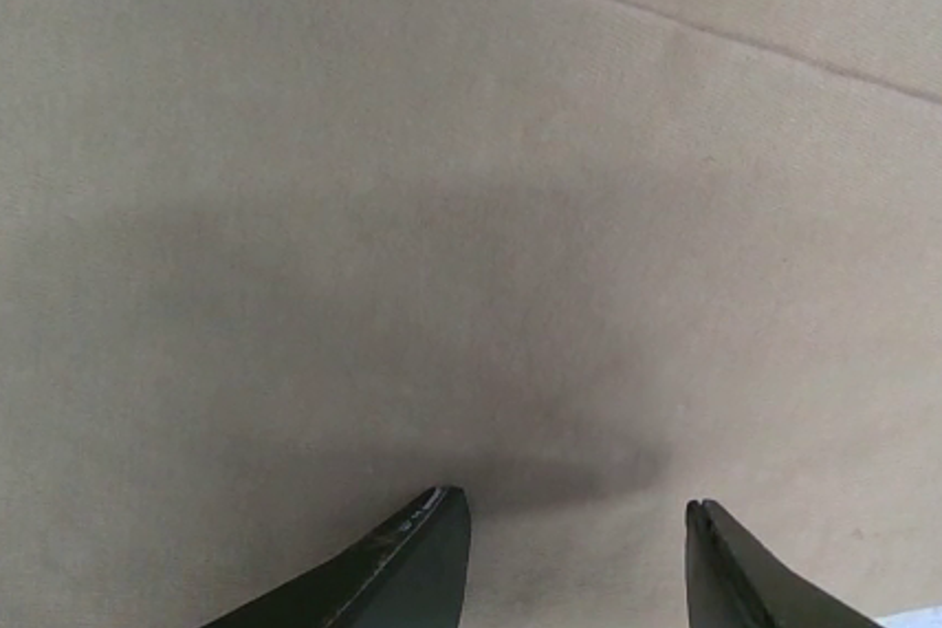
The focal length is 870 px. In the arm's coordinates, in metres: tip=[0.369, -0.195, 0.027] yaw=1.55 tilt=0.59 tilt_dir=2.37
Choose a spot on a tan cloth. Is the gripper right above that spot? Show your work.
Tan cloth: pixel (866, 212)
Going straight down, the gripper lands at: (543, 476)
Offset right in the picture ≈ 0.066 m
Offset up in the picture ≈ 0.043 m
Picture right, in the arm's axes = (cos(yaw), sin(yaw)) = (cos(1.55), sin(1.55)) = (0.021, 1.000)
Picture up, in the arm's axes = (-sin(yaw), cos(yaw)) = (-1.000, 0.021)
Move = offset right * picture right + offset up * picture up = 0.066 * (0.021, 1.000) + 0.043 * (-1.000, 0.021) = (-0.042, 0.067) m
Goal = tip + move = (0.369, -0.195) + (-0.042, 0.067) = (0.327, -0.128) m
Length of the move = sqrt((-0.042)^2 + 0.067^2) = 0.079 m
Lined up (within 0.02 m)? 0.079 >= 0.02, so no
